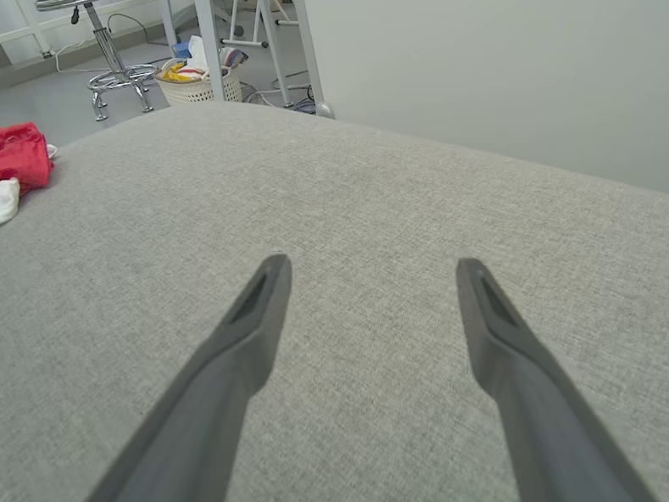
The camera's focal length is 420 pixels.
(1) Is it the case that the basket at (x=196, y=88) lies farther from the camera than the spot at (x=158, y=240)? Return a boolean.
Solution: true
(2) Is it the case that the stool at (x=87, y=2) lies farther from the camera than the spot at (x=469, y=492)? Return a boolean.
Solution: true
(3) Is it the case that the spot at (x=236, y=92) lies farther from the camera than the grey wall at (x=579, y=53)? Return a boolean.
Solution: true
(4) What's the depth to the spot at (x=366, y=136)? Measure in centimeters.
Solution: 34.7cm
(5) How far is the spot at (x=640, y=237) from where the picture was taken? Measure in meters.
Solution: 0.195m
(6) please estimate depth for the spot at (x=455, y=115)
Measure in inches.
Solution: 21.7in
